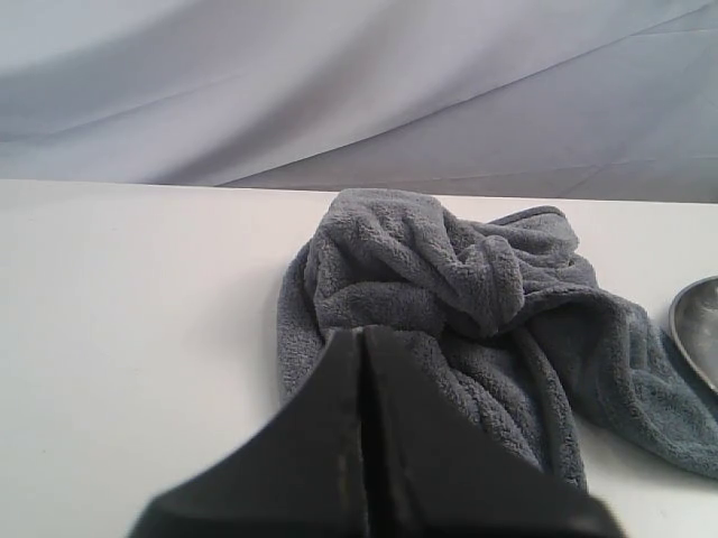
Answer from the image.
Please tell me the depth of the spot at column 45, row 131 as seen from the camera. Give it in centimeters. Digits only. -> 108.2
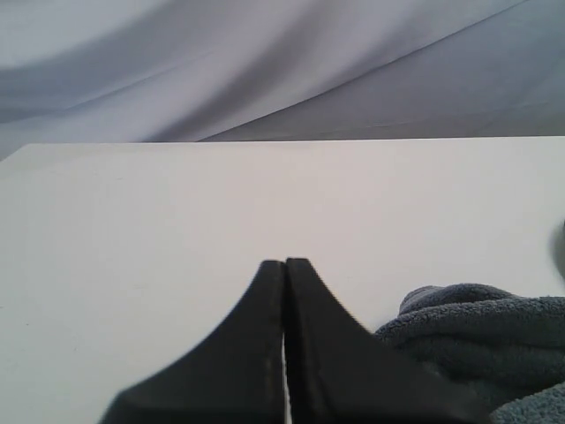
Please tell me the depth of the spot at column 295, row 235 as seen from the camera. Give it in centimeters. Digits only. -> 48.0
